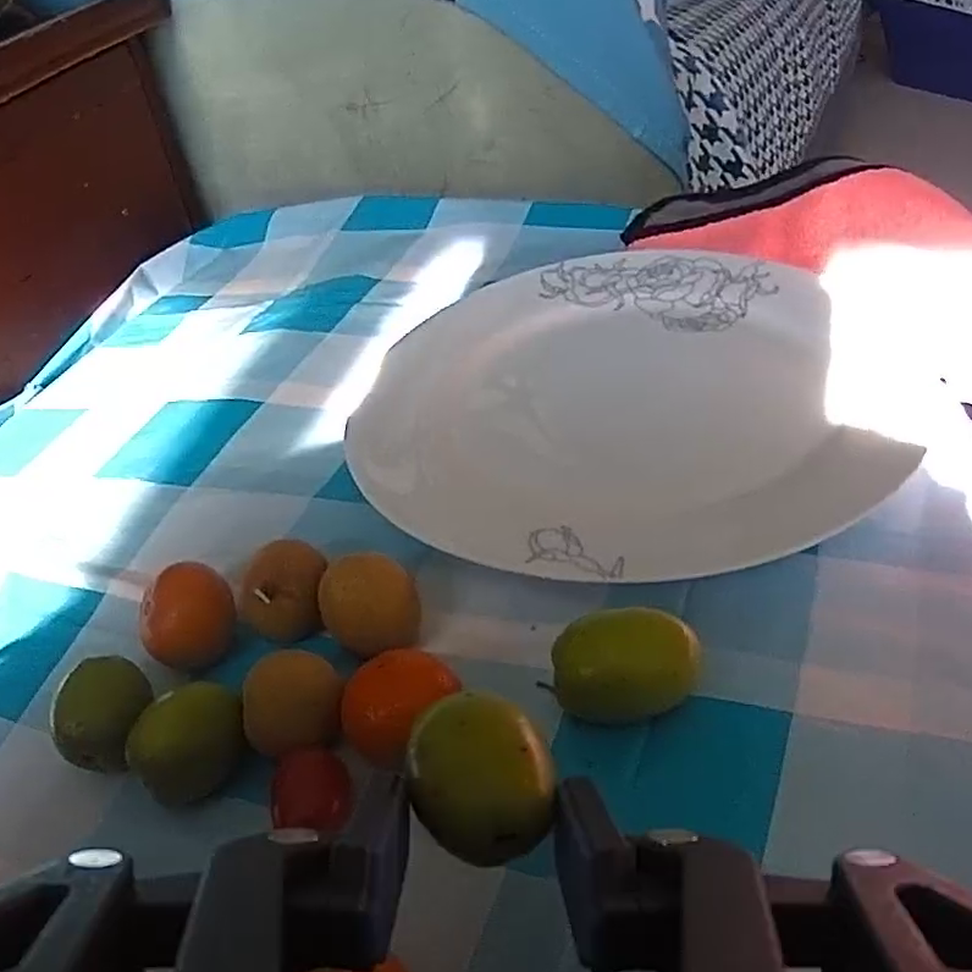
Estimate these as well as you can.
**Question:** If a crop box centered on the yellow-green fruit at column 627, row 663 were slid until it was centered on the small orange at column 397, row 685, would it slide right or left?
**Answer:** left

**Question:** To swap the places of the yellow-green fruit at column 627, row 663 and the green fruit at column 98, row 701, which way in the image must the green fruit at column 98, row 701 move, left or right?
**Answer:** right

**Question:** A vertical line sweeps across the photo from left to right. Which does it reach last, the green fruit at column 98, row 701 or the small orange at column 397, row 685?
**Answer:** the small orange

